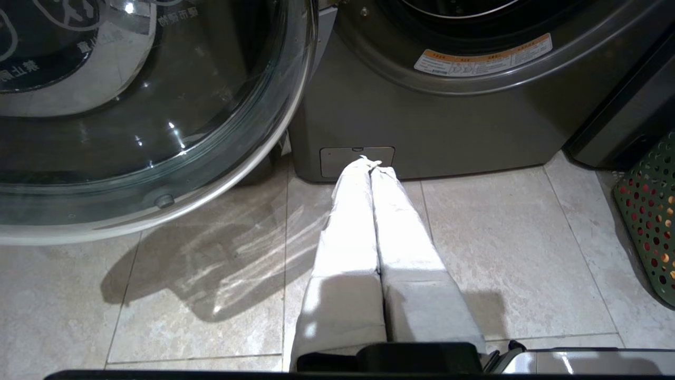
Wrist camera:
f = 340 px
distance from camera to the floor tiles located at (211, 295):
0.707 meters.
